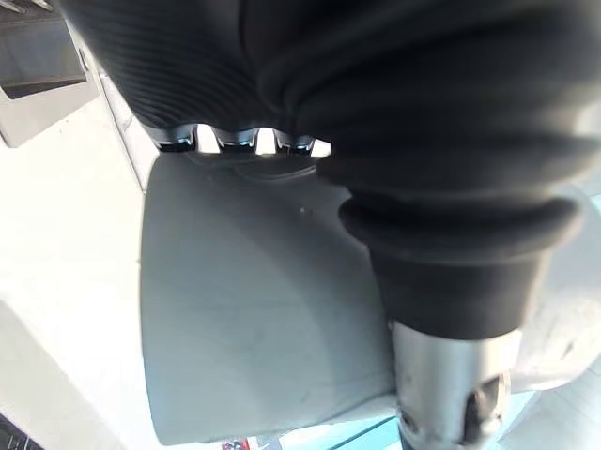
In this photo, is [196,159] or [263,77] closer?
[263,77]

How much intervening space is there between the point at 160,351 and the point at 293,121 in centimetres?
7.0

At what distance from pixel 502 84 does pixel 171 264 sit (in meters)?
0.083

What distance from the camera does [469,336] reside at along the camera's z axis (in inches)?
2.56

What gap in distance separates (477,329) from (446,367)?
13mm

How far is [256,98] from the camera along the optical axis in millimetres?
67

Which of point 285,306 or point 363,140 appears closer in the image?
point 363,140

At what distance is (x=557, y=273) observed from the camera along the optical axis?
92 millimetres

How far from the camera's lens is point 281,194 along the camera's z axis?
89mm

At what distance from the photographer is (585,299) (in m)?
0.094

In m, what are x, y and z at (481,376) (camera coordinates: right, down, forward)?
(0.042, 0.035, 0.069)

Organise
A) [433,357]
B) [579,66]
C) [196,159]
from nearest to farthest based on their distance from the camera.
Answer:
[579,66] → [433,357] → [196,159]

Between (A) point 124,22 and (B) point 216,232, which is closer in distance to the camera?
(A) point 124,22

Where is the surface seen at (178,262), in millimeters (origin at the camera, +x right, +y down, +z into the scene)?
(-37, 8, 80)

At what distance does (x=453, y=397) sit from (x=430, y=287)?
0.033 meters

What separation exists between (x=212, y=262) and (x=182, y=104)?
4.3 centimetres

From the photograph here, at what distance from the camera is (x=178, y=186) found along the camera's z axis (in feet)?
0.290

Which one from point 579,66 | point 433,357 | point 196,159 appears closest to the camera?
point 579,66

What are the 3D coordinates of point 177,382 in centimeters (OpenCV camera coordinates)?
(-3.5, 4.0, 7.6)

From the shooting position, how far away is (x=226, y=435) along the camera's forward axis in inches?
3.03

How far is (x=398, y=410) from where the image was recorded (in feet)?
0.285

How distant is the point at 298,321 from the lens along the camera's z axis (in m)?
0.082

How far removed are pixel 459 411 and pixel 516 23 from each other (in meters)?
0.082
